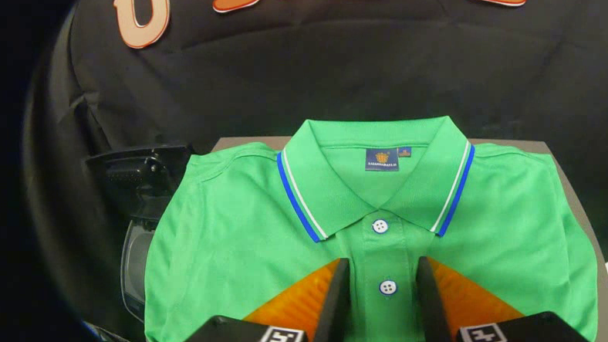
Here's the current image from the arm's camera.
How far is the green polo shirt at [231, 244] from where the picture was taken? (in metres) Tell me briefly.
The green polo shirt at [231, 244] lies at roughly 0.188 metres from the camera.
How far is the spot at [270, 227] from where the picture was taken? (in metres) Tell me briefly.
The spot at [270, 227] lies at roughly 0.190 metres from the camera.
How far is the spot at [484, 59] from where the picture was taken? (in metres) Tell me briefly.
The spot at [484, 59] lies at roughly 0.417 metres from the camera.
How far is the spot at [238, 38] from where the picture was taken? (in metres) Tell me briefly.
The spot at [238, 38] lies at roughly 0.519 metres from the camera.
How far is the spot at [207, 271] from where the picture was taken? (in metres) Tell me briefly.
The spot at [207, 271] lies at roughly 0.174 metres from the camera.
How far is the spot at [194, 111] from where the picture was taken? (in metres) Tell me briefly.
The spot at [194, 111] lies at roughly 0.735 metres from the camera.
